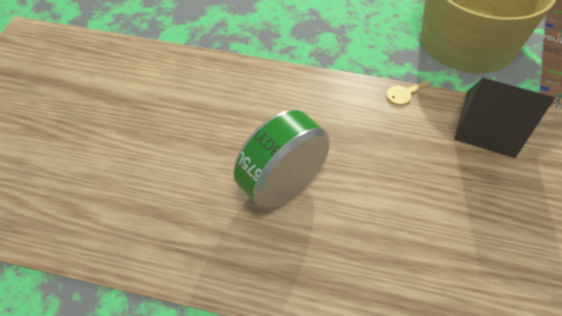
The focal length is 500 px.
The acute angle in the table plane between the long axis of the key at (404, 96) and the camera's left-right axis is 44°.
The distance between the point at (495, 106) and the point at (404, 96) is 10.3 centimeters.
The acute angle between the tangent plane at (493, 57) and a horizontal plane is 83°.
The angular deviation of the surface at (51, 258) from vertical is 90°.
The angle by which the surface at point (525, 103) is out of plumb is 0°.
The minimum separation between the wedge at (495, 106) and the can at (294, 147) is 13.4 centimeters.
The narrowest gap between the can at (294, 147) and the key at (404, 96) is 11.7 centimeters.
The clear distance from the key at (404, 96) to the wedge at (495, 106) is 3.9 centimeters.
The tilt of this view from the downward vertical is 36°.
